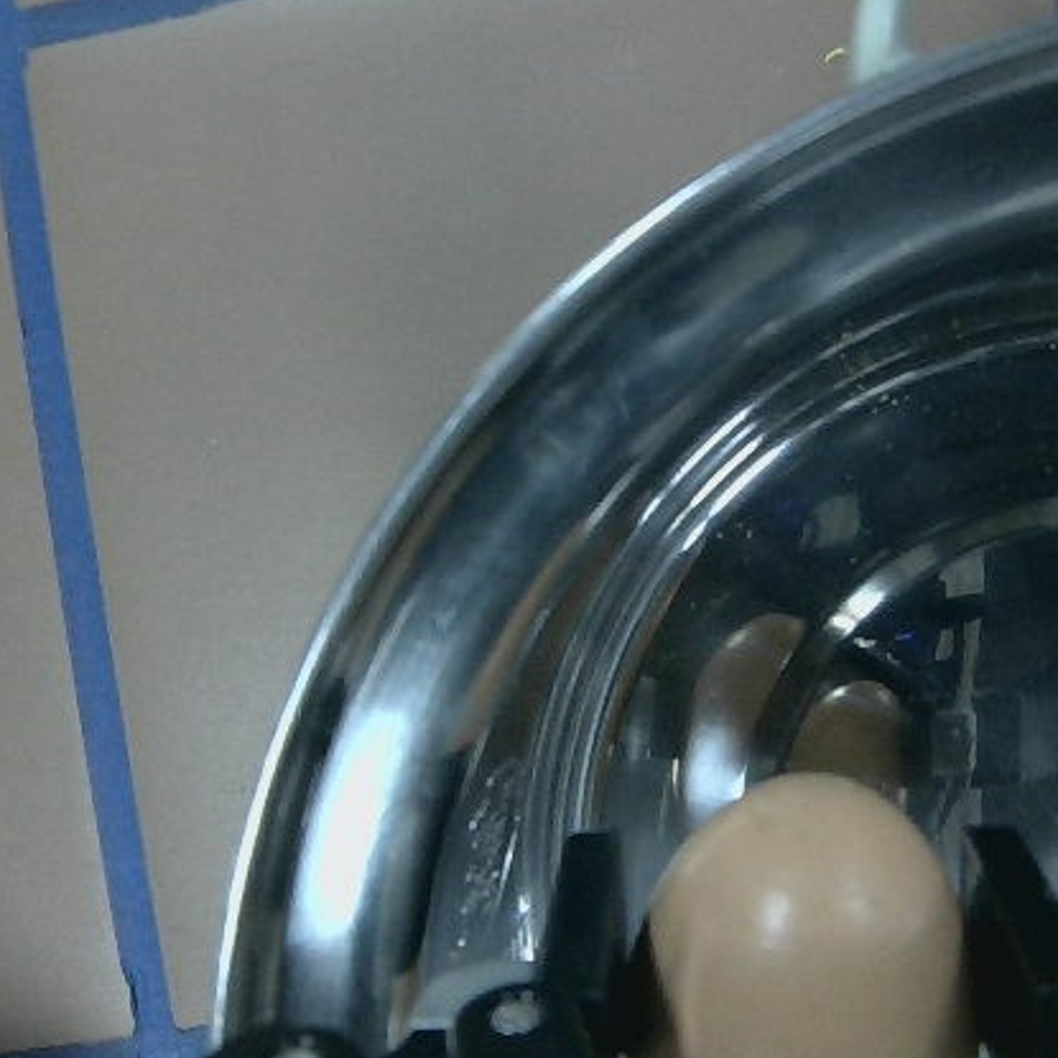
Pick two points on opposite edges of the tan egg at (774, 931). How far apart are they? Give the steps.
Real span: about 3.8 cm
Endpoints: (648, 931), (959, 931)
Apparent span = 959 - 648 = 311 px
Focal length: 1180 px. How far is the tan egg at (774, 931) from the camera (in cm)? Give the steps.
Distance = focal length * real span / apparent span = 1180 * 3.8 / 311 = 14.4 cm
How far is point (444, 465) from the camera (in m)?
0.14
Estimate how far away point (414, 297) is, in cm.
26.5
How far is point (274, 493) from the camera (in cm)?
26.6
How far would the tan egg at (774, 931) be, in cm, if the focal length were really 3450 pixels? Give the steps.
Distance = focal length * real span / apparent span = 3450 * 3.8 / 311 = 42.2 cm
